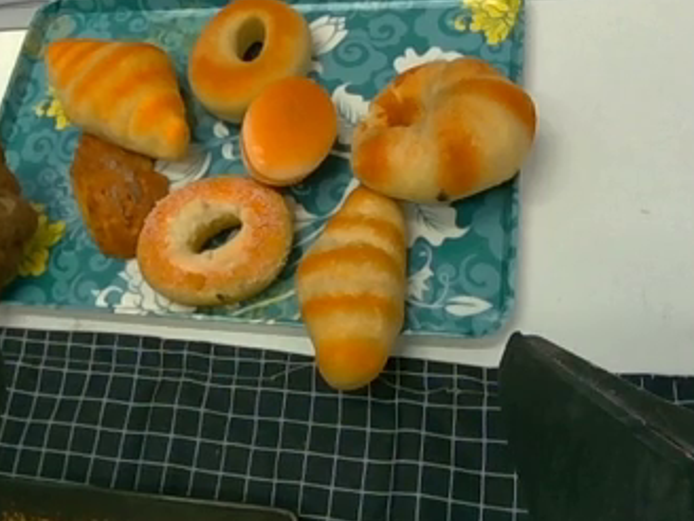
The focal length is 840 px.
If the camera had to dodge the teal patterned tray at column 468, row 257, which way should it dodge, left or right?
left

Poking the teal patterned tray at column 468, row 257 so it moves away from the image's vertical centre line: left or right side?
left

